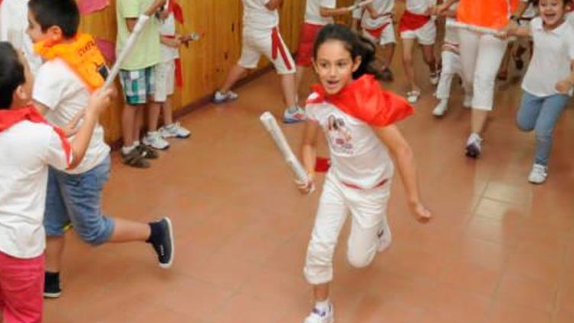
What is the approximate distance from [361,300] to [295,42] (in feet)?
13.4

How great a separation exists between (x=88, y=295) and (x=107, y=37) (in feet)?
6.09

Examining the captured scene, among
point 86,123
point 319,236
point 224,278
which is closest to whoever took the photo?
point 86,123

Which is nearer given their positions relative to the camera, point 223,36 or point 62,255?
point 62,255

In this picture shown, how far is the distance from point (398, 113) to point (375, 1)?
335 centimetres

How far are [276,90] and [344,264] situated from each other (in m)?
2.79

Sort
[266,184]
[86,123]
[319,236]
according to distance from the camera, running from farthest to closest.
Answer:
[266,184]
[319,236]
[86,123]

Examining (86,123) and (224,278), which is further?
(224,278)

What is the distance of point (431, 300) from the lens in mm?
3027

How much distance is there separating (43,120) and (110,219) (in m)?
0.94

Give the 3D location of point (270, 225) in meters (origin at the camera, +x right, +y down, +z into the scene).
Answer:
(-0.09, 0.33, 3.62)

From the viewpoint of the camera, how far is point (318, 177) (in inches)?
163

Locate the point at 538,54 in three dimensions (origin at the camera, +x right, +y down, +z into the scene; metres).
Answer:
(1.46, -0.62, 4.07)

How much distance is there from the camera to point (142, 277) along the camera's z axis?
312 cm

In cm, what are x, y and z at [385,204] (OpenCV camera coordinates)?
(37, 16, 268)

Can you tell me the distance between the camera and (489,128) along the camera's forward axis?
5106mm

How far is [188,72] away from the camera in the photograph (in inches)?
201

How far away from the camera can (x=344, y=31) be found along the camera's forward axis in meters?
2.45

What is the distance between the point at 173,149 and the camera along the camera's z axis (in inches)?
179

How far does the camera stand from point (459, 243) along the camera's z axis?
349 cm

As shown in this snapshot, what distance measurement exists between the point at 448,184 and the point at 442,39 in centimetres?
402

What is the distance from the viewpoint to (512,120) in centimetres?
528

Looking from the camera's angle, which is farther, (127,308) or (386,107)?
(127,308)
